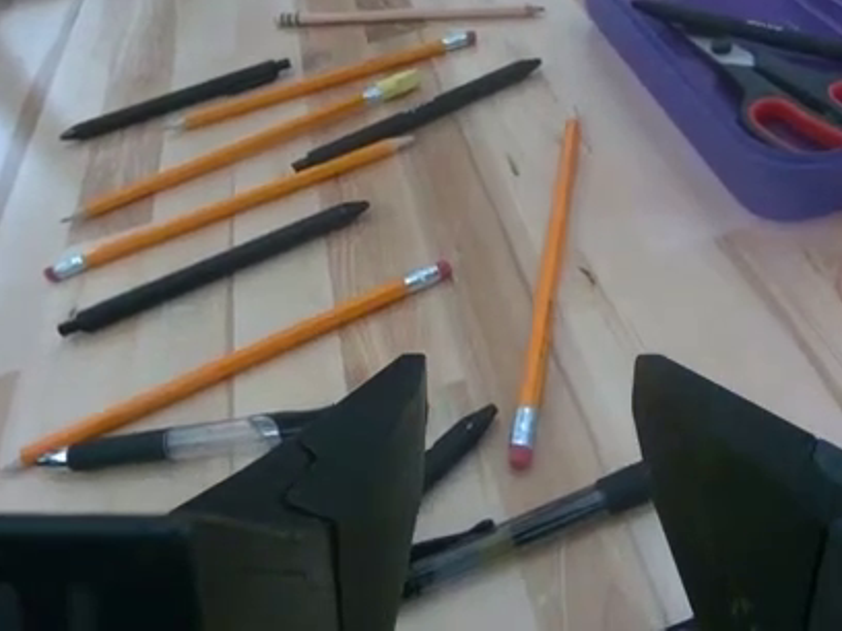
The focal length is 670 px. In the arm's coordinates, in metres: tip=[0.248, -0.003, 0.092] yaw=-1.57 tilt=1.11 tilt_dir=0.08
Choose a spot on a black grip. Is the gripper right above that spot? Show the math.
Black grip: at (98, 454)
Where the gripper would land: (567, 589)
Error right in the picture ≈ -0.161 m
Error up in the picture ≈ 0.049 m
Picture right, in the arm's axes = (cos(yaw), sin(yaw)) = (cos(-1.57), sin(-1.57)) = (0.001, -1.000)
Picture up, in the arm's axes = (-sin(yaw), cos(yaw)) = (1.000, 0.001)
Move = error right × picture right + error up × picture up = -0.161 × (0.001, -1.000) + 0.049 × (1.000, 0.001) = (0.049, 0.161) m
Goal = tip + move = (0.248, -0.003) + (0.049, 0.161) = (0.297, 0.158) m
Distance to move = √(0.049² + 0.161²) = 0.168 m
Lined up (within 0.02 m)? 0.168 ≥ 0.02, so no
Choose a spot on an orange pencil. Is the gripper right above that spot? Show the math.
Orange pencil: at (358, 308)
Where the gripper would land: (567, 589)
Error right in the picture ≈ -0.073 m
Error up in the picture ≈ 0.108 m
Picture right, in the arm's axes = (cos(yaw), sin(yaw)) = (cos(-1.57), sin(-1.57)) = (0.001, -1.000)
Picture up, in the arm's axes = (-sin(yaw), cos(yaw)) = (1.000, 0.001)
Move = error right × picture right + error up × picture up = -0.073 × (0.001, -1.000) + 0.108 × (1.000, 0.001) = (0.108, 0.073) m
Goal = tip + move = (0.248, -0.003) + (0.108, 0.073) = (0.356, 0.070) m
Distance to move = √(0.108² + 0.073²) = 0.130 m
Lined up (within 0.02 m)? 0.130 ≥ 0.02, so no
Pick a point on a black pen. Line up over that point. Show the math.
Black pen: at (256, 75)
Where the gripper would land: (567, 589)
Error right in the picture ≈ -0.161 m
Error up in the picture ≈ 0.301 m
Picture right, in the arm's axes = (cos(yaw), sin(yaw)) = (cos(-1.57), sin(-1.57)) = (0.001, -1.000)
Picture up, in the arm's axes = (-sin(yaw), cos(yaw)) = (1.000, 0.001)
Move = error right × picture right + error up × picture up = -0.161 × (0.001, -1.000) + 0.301 × (1.000, 0.001) = (0.301, 0.161) m
Goal = tip + move = (0.248, -0.003) + (0.301, 0.161) = (0.549, 0.158) m
Distance to move = √(0.301² + 0.161²) = 0.341 m
Lined up already (within 0.02 m)? 0.341 ≥ 0.02, so no
